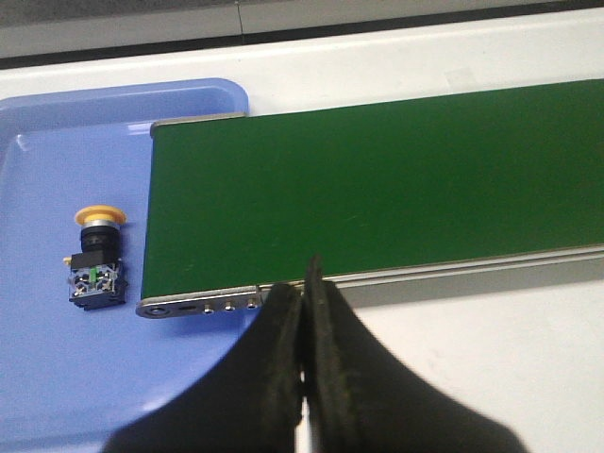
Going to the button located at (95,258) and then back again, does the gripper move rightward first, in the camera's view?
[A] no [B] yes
[A] no
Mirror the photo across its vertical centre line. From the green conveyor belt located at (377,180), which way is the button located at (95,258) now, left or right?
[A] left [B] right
[B] right
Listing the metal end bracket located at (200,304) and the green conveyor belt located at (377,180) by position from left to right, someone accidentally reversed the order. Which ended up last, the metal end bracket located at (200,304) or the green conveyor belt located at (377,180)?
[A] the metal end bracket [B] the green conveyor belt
[A] the metal end bracket
